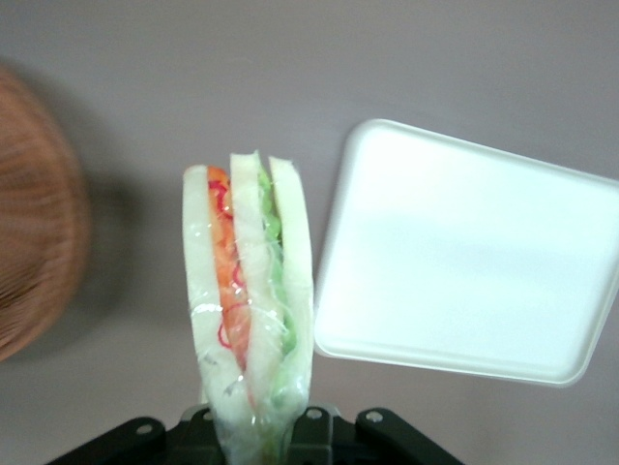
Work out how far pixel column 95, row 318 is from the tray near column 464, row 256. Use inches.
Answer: ~16.2 inches
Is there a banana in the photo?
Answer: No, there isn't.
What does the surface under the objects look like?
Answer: A plain, smooth grey surface.
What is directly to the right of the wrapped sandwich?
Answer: A white rectangular tray.
